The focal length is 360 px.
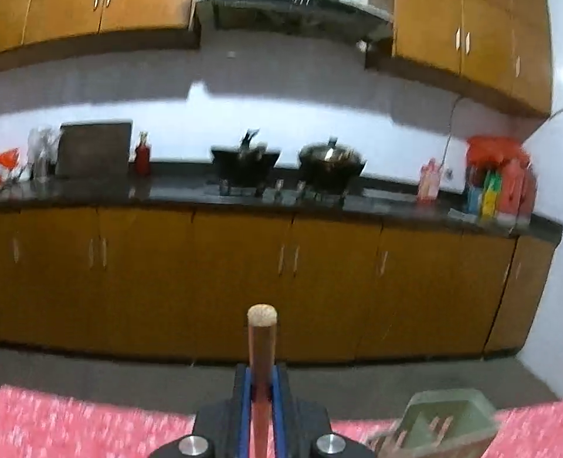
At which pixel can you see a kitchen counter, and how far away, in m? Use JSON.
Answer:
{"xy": [175, 194], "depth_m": 1.393}

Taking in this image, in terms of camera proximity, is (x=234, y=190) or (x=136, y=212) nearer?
(x=136, y=212)

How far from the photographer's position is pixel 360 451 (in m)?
0.070

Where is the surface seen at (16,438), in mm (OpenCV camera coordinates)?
(-341, 253, 308)

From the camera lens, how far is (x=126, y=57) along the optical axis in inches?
65.65

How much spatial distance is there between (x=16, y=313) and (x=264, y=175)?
1.325 meters

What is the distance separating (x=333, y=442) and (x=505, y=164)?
2.197 meters

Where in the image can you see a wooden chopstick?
(262, 349)

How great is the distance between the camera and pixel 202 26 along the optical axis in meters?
1.657

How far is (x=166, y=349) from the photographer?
1468 mm

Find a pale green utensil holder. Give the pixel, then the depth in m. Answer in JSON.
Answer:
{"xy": [444, 425], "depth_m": 0.308}

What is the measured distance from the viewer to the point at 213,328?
147.1 cm

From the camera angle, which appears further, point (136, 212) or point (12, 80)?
point (12, 80)

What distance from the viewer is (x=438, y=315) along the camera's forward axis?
5.325 feet

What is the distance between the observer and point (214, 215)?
1.356 meters

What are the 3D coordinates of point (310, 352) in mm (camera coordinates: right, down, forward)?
(136, 555, 1570)

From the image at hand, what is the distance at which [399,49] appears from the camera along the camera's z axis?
150.2 centimetres

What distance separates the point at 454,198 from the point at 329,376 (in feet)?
4.458

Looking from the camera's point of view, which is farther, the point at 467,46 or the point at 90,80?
the point at 90,80

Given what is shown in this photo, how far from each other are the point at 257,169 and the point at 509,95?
1.476 meters
